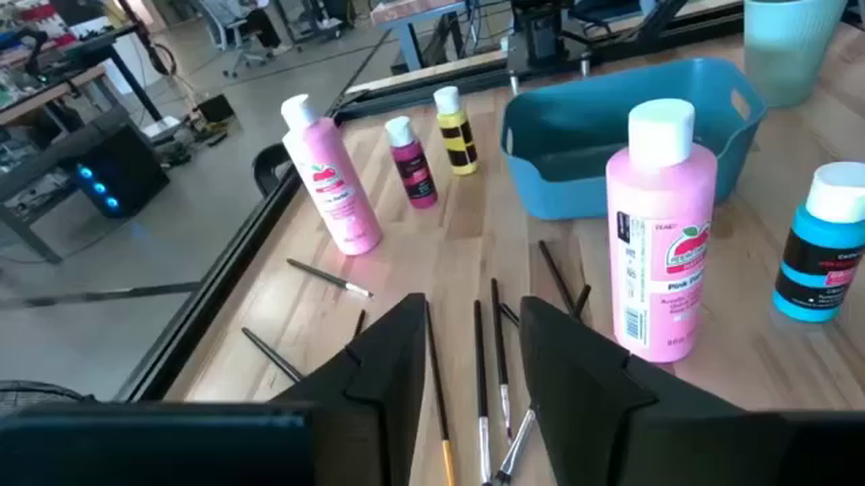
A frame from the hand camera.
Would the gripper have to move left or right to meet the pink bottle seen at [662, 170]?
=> right
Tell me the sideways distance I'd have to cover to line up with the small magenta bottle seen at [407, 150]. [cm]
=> left by 4.0
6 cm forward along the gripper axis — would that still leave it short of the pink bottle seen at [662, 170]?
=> Yes
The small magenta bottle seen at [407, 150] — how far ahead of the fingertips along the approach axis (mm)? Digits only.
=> 362
